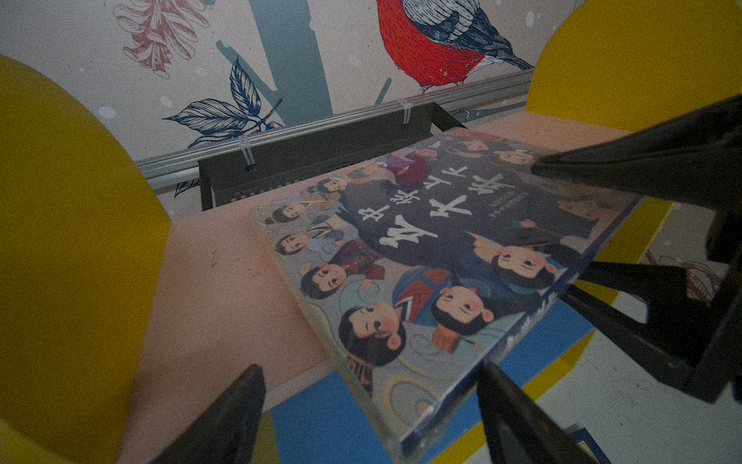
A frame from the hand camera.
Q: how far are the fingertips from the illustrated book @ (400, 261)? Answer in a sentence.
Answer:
It measures 56 mm.
